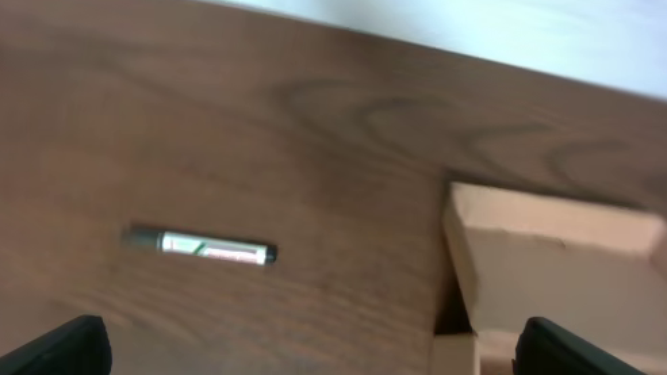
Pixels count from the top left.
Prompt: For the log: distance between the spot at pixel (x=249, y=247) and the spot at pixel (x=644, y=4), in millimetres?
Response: Somewhere around 421 millimetres.

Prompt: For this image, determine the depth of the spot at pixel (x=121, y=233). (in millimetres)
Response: About 393 millimetres from the camera.

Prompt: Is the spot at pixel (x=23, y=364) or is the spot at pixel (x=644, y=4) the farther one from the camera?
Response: The more distant is the spot at pixel (x=644, y=4).

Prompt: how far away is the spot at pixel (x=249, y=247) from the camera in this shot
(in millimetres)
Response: 390 millimetres, roughly.

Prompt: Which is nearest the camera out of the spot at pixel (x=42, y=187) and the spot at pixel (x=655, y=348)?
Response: The nearer one is the spot at pixel (x=655, y=348).

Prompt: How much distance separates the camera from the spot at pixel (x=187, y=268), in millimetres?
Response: It's about 390 millimetres away.

